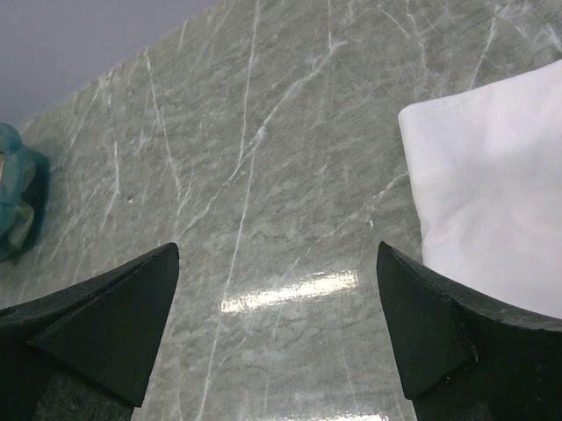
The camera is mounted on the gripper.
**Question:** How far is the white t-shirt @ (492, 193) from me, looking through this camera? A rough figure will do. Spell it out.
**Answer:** Eleven inches

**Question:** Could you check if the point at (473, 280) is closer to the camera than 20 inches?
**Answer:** Yep

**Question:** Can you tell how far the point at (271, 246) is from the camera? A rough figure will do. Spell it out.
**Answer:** Fifteen inches

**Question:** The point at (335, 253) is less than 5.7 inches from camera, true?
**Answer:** Nope

